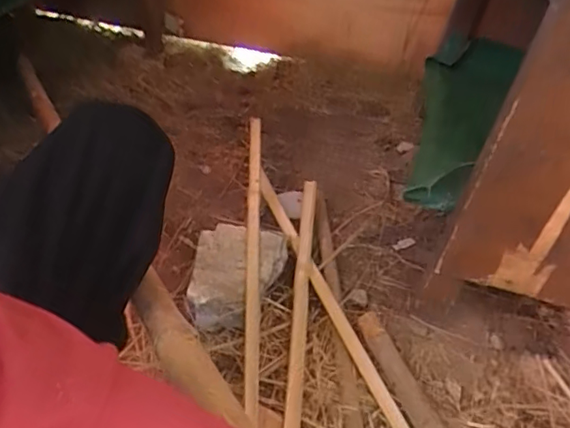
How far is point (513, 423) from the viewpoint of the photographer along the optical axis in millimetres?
795

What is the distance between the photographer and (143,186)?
1.578 ft

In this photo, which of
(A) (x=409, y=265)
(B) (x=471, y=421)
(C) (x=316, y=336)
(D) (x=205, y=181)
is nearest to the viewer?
(B) (x=471, y=421)

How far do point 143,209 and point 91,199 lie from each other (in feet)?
0.153

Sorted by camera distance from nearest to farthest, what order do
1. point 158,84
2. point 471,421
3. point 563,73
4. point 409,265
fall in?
point 563,73 → point 471,421 → point 409,265 → point 158,84

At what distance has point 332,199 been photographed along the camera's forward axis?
49.77 inches

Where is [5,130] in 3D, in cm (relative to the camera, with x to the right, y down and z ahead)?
(-68.4, -20.5, 127.6)

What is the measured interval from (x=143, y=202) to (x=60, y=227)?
0.074 metres

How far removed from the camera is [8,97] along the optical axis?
4.372 ft

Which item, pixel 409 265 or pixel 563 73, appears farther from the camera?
pixel 409 265

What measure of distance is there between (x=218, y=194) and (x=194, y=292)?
0.358 metres

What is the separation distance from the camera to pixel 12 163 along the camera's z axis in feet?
4.005

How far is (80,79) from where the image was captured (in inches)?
58.62

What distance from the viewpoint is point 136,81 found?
1547mm

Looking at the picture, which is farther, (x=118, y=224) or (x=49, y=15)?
(x=49, y=15)

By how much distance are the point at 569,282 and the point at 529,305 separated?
0.976 feet

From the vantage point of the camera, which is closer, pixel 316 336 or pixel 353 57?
pixel 316 336

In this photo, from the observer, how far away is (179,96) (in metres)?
1.482

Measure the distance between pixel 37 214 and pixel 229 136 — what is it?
0.950 m

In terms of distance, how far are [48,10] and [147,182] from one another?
5.514ft

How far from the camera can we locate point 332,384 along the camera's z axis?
0.813m

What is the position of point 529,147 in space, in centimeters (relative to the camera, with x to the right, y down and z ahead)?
(33.1, -9.0, 70.8)

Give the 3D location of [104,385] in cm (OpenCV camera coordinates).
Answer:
(-8.0, 7.6, 23.0)
